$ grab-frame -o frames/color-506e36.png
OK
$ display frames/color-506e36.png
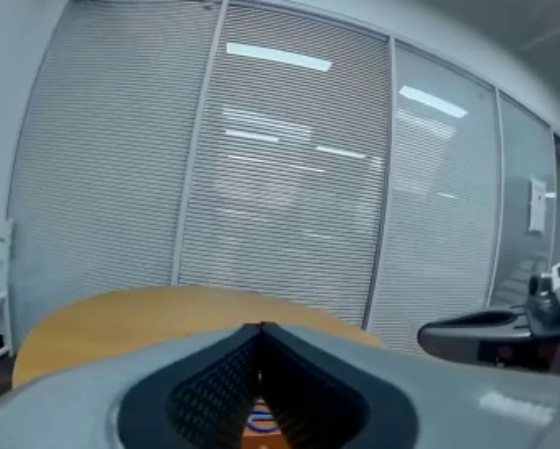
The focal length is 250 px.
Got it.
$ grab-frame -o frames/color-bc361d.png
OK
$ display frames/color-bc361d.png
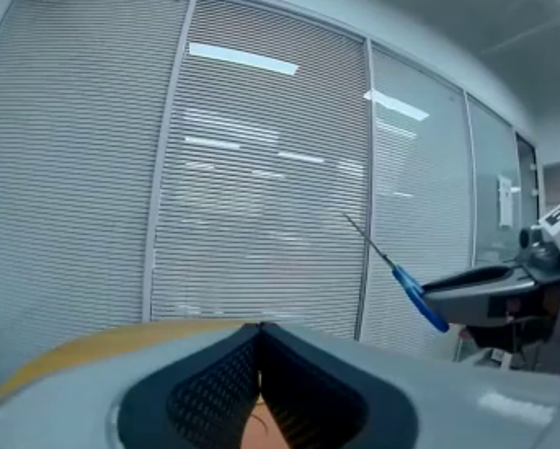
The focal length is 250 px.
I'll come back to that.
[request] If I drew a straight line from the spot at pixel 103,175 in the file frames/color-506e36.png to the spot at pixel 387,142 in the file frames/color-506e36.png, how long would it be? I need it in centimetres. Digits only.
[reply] 165.4
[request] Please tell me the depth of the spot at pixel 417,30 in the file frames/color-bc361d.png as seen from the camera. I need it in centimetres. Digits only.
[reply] 158.3
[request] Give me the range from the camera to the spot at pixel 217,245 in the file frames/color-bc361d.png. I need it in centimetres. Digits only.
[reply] 108.8
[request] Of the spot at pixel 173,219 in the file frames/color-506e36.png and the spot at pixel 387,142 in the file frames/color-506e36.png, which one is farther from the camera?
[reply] spot at pixel 387,142 in the file frames/color-506e36.png
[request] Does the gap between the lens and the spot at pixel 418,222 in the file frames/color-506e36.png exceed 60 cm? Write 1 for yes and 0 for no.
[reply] 1
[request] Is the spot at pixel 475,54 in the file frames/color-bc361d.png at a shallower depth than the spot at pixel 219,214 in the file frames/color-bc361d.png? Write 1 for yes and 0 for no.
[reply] 0
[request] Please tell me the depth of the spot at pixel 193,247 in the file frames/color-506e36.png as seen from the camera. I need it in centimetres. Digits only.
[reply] 122.2
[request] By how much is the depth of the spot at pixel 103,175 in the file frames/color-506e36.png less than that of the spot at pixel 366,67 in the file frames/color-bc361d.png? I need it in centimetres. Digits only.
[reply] 25.8
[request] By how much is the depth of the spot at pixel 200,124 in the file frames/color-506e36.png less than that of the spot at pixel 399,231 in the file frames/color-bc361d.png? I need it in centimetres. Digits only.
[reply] 29.1
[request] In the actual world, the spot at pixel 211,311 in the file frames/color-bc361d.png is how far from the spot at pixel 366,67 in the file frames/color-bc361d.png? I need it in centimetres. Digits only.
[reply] 169.1
